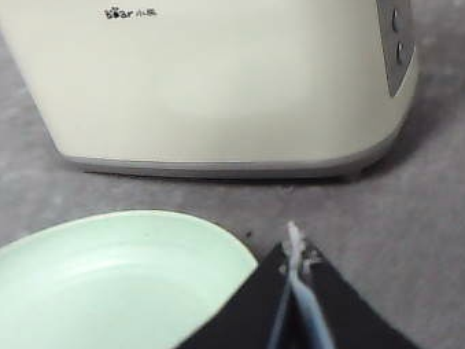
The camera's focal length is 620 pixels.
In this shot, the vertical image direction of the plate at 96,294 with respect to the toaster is down.
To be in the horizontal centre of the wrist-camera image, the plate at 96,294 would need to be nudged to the right.
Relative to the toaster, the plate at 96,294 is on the left in the image.
